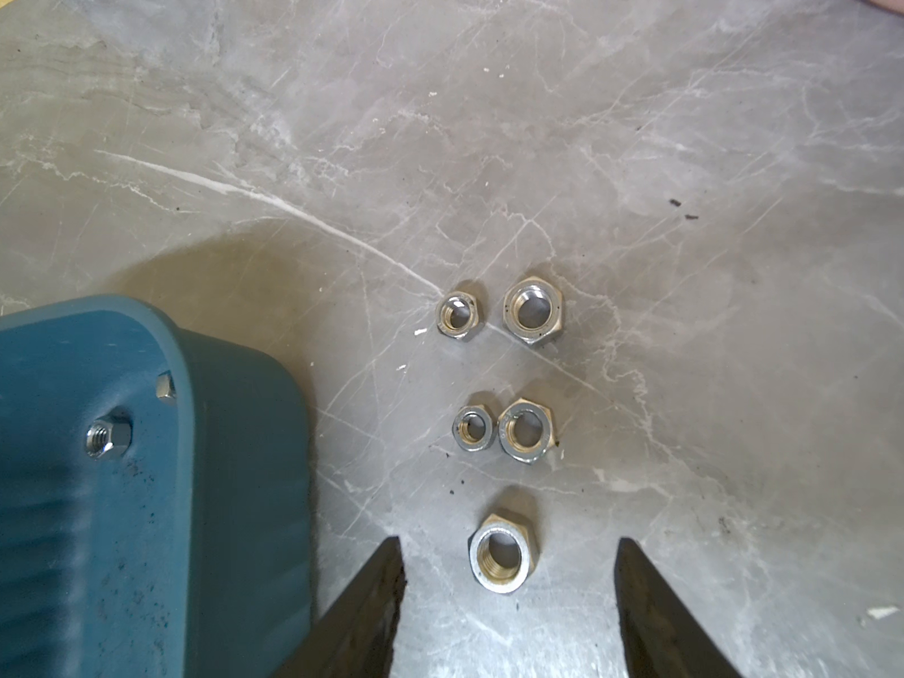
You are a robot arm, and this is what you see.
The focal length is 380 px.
Tell me the sideways distance I'd have to cover to line up with the small nut at pixel 526,453. 0.8 centimeters right
How far should the end effector advance along its axis to be level with the small nut at pixel 526,453? 5.0 centimeters
How deep is the hex nut at pixel 108,439 relative to the fingertips, in the gripper's pointing direction? 8.9 centimeters
Sideways distance, fingertips to the hex nut at pixel 108,439? 20.4 centimeters left
